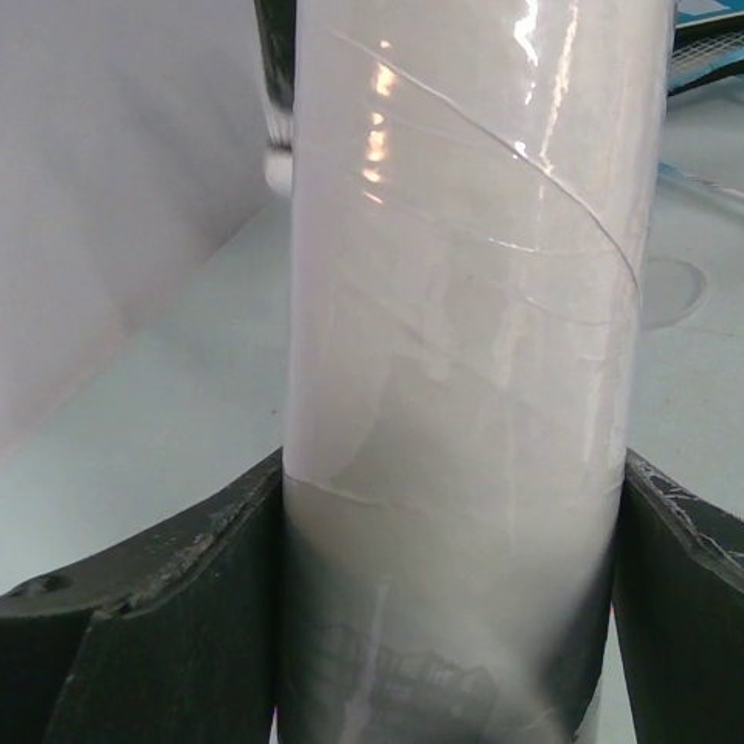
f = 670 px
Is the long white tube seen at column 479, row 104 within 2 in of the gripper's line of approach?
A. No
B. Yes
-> A
